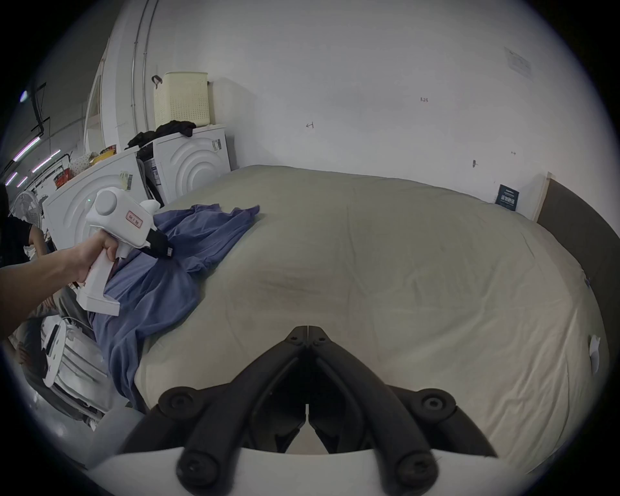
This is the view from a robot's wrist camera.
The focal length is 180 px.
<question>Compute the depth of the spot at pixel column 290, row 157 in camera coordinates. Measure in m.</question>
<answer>1.100 m</answer>
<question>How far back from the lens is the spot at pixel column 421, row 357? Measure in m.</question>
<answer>0.180 m</answer>
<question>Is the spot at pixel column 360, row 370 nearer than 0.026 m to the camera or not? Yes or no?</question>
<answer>no</answer>
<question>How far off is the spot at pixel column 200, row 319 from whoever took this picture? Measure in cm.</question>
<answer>23.8 cm</answer>
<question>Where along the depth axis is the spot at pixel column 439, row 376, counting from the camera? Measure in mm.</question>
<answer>153 mm</answer>
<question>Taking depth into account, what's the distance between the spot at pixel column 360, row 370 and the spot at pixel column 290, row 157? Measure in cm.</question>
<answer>122.8 cm</answer>
